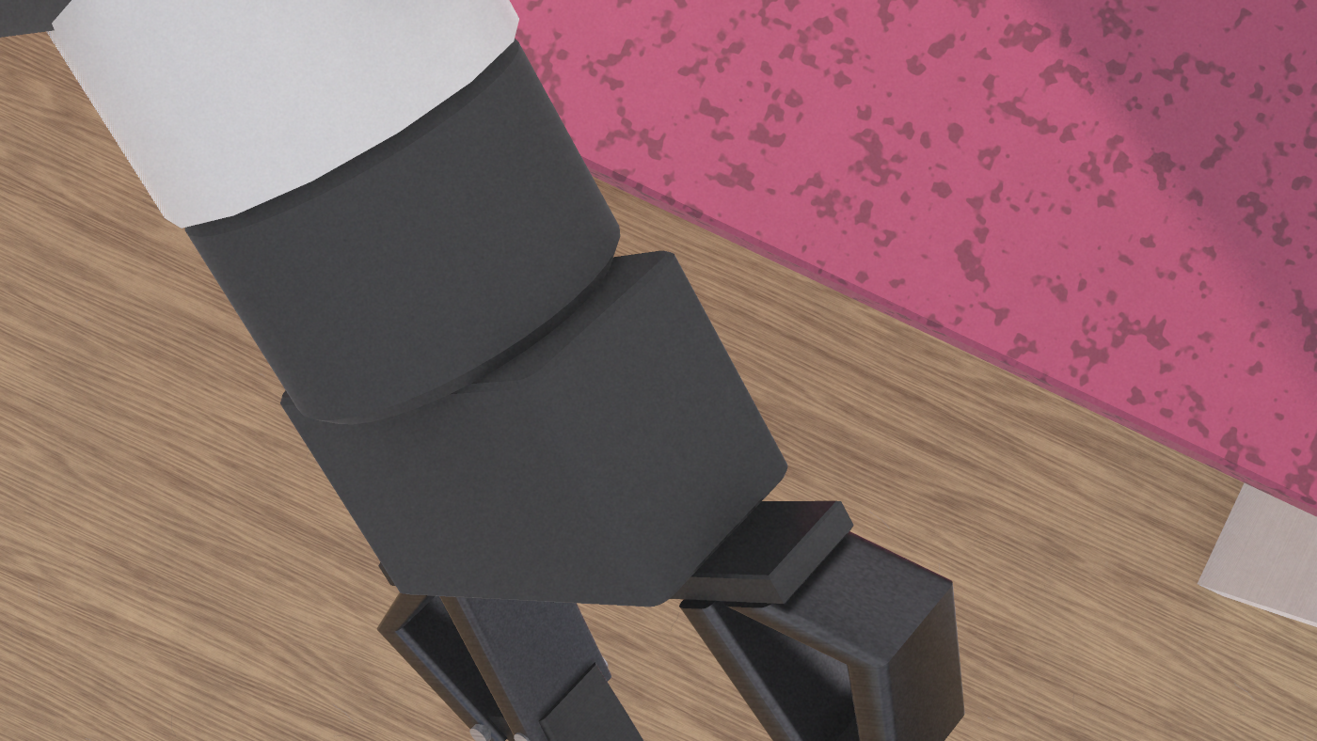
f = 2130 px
Q1. In terms of distance to the camera, which is greater: pixel (752, 5) or pixel (468, 241)?
(A) pixel (468, 241) (B) pixel (752, 5)
A1. (B) pixel (752, 5)

Q2. Quick one: pixel (761, 735) or pixel (419, 433), which is farther out from the camera?
(A) pixel (761, 735) (B) pixel (419, 433)
A2. (A) pixel (761, 735)

Q3. So how far away from us is pixel (34, 86) in this picture?
(A) 3.12 m (B) 1.53 m
A3. (B) 1.53 m

Q4. What distance separates pixel (1219, 739) from the camera?
(A) 0.76 m (B) 1.53 m (C) 3.06 m
A4. (B) 1.53 m

